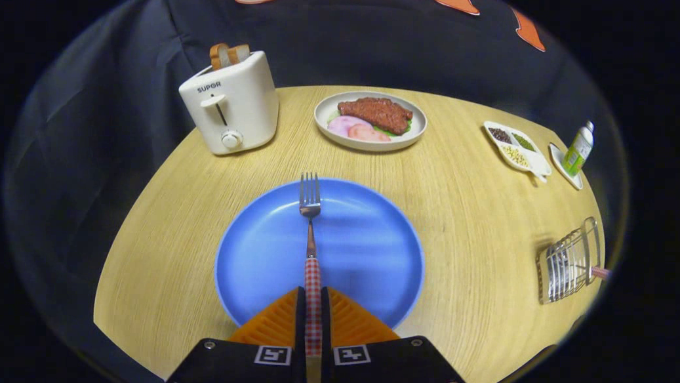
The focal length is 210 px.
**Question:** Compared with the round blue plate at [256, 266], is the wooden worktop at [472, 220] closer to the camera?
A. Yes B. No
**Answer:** B

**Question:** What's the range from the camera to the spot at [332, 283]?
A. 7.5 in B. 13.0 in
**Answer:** A

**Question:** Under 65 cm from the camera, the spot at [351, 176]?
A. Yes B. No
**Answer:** A

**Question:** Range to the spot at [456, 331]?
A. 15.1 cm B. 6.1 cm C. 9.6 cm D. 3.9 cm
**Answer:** A

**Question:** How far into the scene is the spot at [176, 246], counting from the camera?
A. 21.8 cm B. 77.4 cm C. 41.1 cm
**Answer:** A

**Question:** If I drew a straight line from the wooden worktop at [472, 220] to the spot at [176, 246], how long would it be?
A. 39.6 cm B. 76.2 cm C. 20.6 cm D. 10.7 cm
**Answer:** A

